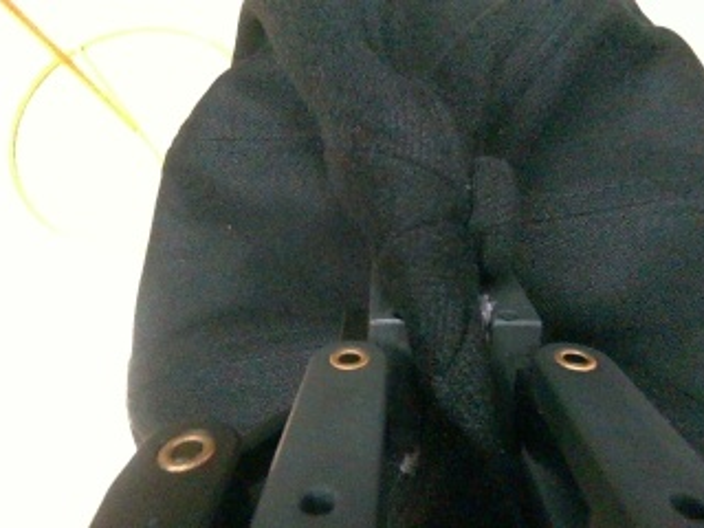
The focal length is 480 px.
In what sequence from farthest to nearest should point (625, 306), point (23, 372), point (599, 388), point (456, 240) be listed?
point (23, 372) → point (625, 306) → point (456, 240) → point (599, 388)

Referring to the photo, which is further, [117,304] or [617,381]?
[117,304]

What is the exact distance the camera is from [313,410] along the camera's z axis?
0.209ft

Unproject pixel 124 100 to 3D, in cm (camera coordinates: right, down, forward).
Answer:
(-14.7, -10.6, 32.0)

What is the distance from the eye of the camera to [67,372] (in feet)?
0.924

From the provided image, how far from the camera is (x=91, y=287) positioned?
0.959 ft

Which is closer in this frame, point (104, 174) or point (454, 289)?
point (454, 289)

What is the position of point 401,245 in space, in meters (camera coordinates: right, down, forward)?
(0.009, -0.003, 0.087)

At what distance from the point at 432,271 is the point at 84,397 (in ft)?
0.866

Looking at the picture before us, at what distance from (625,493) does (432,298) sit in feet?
0.137

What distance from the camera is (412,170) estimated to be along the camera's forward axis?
0.090m

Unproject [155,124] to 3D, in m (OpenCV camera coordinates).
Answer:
(-0.126, -0.090, 0.315)

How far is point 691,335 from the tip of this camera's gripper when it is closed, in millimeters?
72

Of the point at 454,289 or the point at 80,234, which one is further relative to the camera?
the point at 80,234

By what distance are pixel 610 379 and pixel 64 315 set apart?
302mm

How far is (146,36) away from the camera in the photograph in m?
0.330

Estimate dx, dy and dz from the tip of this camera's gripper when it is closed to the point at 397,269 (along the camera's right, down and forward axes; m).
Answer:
(-0.009, -0.005, -0.025)

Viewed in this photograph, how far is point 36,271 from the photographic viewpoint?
0.972 feet

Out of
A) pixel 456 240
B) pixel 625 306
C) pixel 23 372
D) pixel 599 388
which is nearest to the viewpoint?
pixel 599 388

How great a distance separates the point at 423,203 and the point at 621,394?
1.79 inches

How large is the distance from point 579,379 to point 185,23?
1.156 ft

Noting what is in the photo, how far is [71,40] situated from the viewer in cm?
33.1

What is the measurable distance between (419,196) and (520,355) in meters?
0.034

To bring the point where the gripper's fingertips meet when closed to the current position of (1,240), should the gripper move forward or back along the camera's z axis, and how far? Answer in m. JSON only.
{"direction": "forward", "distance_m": 0.190}

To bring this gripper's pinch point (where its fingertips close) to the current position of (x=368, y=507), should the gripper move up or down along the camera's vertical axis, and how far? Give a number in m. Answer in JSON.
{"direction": "down", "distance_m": 0.018}

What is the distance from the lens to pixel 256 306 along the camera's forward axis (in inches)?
5.38

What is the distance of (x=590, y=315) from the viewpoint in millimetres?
115
